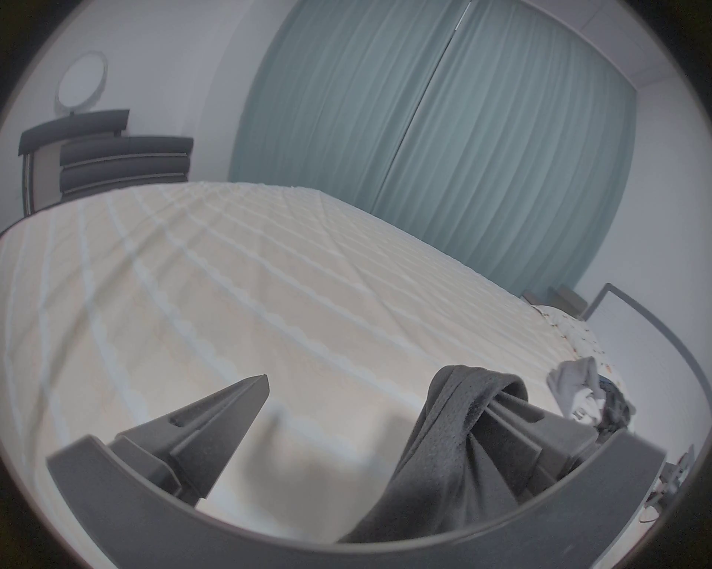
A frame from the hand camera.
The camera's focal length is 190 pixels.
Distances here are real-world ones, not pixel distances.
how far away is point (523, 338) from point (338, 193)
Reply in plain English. Measured point to point, point (338, 193) and point (523, 338) are 1.43 meters apart.
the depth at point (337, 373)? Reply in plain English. Seen from the camera, point (337, 373) lies at a depth of 0.18 meters.
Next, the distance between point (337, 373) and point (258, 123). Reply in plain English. Point (337, 373) and point (258, 123) sit about 2.20 meters from each other.
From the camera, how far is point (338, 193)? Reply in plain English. The estimated depth of point (338, 193) from the camera is 1.40 meters.
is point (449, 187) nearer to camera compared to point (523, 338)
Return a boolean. false
